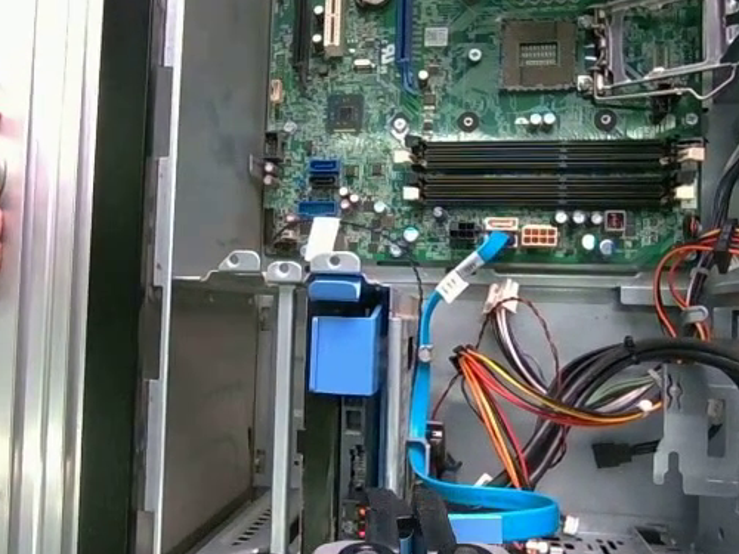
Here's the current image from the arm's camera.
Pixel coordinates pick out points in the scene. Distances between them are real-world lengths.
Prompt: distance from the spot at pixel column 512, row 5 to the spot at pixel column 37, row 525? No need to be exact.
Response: ~0.45 m

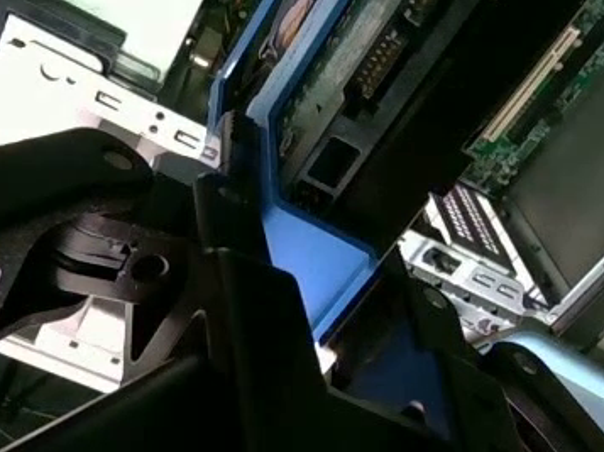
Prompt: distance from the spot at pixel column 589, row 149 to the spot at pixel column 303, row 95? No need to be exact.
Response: ~0.33 m

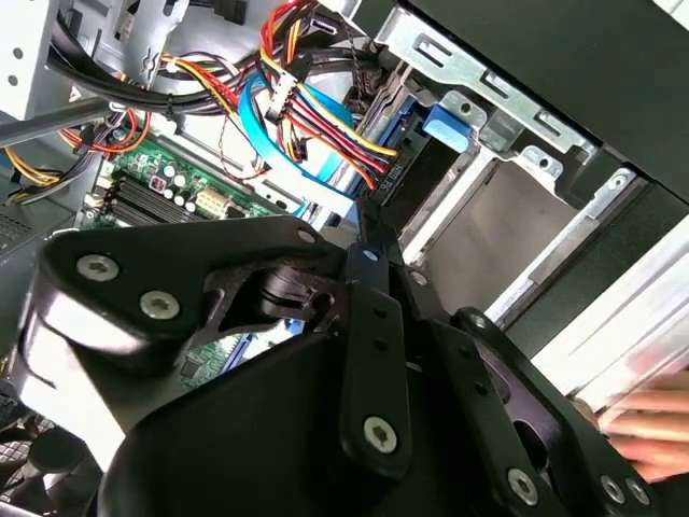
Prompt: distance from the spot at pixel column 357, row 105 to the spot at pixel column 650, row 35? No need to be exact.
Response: ~0.17 m

